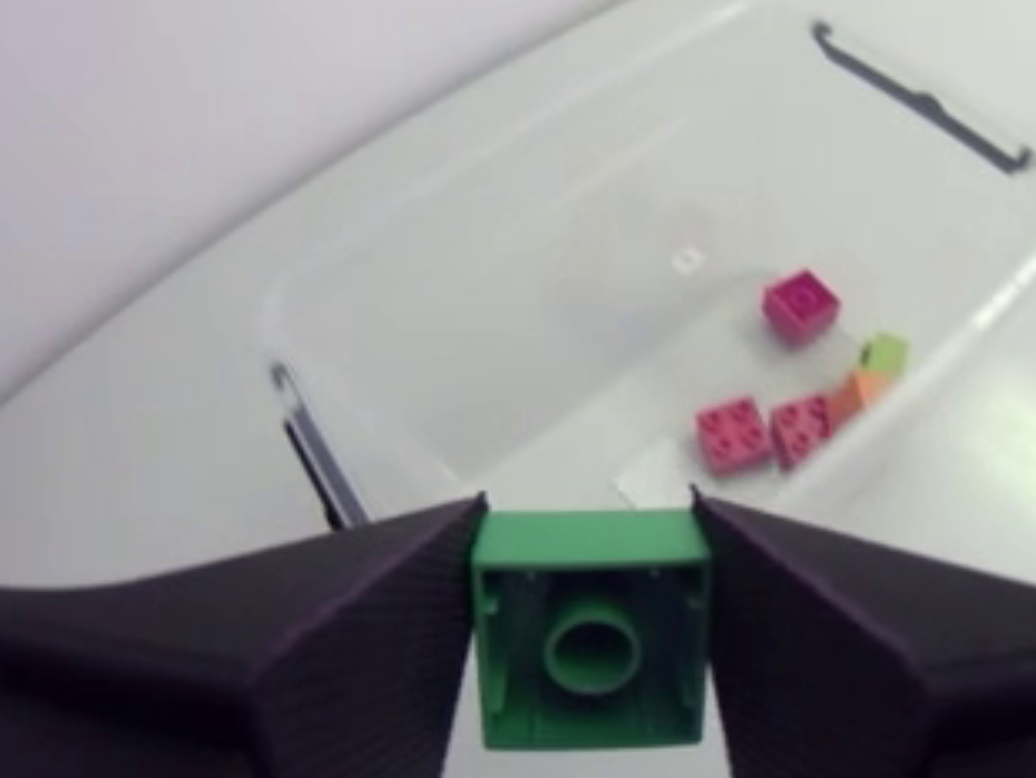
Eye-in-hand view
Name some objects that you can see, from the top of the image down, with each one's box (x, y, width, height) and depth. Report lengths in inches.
1. pink toy brick: [762, 270, 77, 77], 16.0 in
2. lime green toy brick: [859, 334, 50, 43], 14.4 in
3. pink toy brick: [769, 394, 63, 77], 13.8 in
4. pink toy brick: [695, 397, 77, 80], 14.6 in
5. lime green toy brick: [471, 511, 237, 240], 4.2 in

